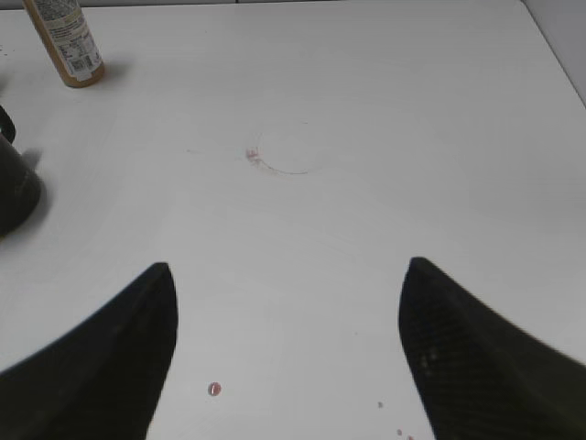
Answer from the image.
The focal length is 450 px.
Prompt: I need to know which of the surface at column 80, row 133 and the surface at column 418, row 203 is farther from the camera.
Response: the surface at column 80, row 133

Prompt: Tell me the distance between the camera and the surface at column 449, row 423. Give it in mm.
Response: 93 mm

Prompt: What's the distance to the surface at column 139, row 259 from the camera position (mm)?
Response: 377 mm

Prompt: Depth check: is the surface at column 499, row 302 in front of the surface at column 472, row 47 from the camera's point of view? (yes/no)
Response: yes

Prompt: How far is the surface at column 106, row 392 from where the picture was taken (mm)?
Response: 78 mm

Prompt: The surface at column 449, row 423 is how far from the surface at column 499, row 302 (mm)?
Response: 282 mm

